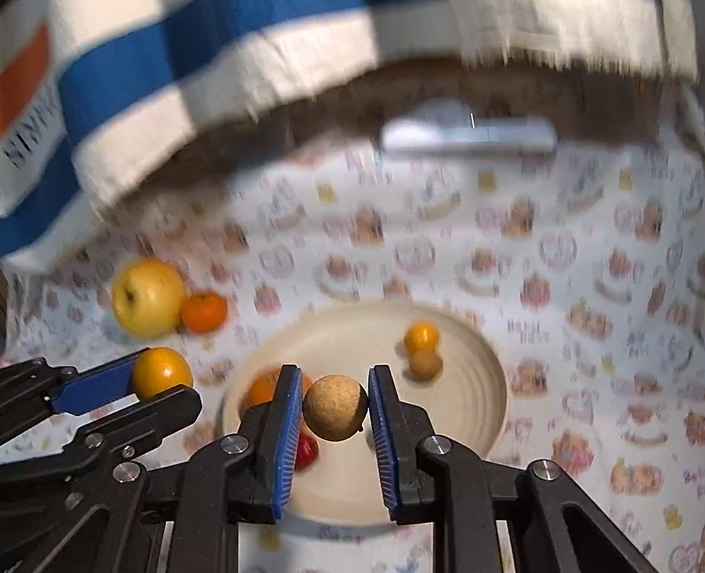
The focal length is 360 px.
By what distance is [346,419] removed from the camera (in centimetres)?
11.4

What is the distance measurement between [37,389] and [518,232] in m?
0.344

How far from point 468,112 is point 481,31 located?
6.45 inches

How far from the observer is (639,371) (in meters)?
0.251

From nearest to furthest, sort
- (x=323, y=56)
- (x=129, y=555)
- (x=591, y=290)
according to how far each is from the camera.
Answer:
1. (x=129, y=555)
2. (x=323, y=56)
3. (x=591, y=290)

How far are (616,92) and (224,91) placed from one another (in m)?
0.323

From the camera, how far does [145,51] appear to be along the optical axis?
194 millimetres

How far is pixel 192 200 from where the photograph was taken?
0.321 meters

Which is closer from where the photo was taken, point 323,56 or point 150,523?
point 150,523

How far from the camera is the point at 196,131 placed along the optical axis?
0.252 meters

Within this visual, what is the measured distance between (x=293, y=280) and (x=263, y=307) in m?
0.046

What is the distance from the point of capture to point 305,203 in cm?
30.4

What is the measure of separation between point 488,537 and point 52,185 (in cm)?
44.6

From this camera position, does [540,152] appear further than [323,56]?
Yes

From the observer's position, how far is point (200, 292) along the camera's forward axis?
0.353 m

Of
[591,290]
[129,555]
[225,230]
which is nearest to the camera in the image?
[129,555]

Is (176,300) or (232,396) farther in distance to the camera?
(176,300)

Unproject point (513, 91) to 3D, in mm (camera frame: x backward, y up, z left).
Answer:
(-318, 207, -174)

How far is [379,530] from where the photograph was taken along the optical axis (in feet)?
0.568

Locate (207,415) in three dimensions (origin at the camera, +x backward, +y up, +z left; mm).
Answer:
(-267, -106, 118)

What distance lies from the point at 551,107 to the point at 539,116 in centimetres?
2.2

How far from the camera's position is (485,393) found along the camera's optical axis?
232 mm

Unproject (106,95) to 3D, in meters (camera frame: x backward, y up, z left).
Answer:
(-0.180, 0.132, 0.168)
